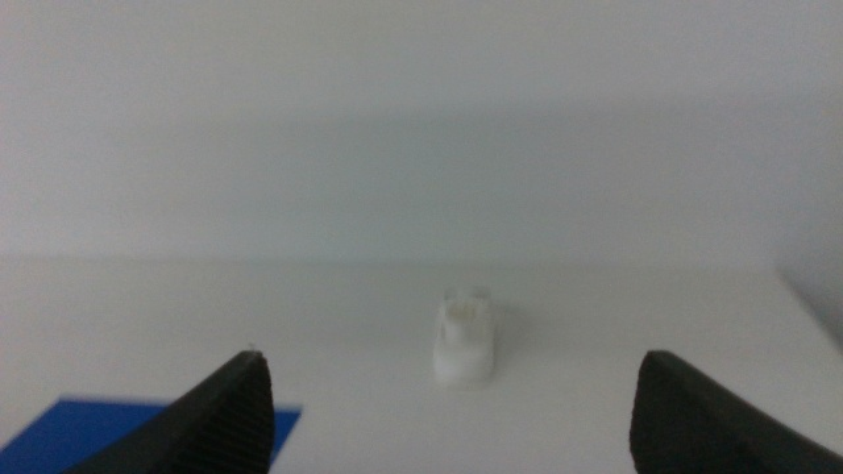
Prompt: how wide the shoe at pixel (466, 340) is? Report lengths in millimeters. A rough figure will do. Reply in plain English.
Response: Something like 47 mm.

Prompt: Estimate the distance between the camera and the shoe at pixel (466, 340). Report lengths in millimeters. A rough figure will do. Reply in plain English.
Response: Estimated at 479 mm.

Prompt: Find the distance between the shoe at pixel (466, 340) and the mat at pixel (96, 427). Report lengths in millimeters. A rough figure will do. Reply in plain English.
Response: It comes to 278 mm.

Prompt: Estimate how far from the lens the mat at pixel (96, 427) is. Report lengths in millimeters. A rough figure will do. Reply in plain English.
Response: The camera is 428 mm from the mat at pixel (96, 427).

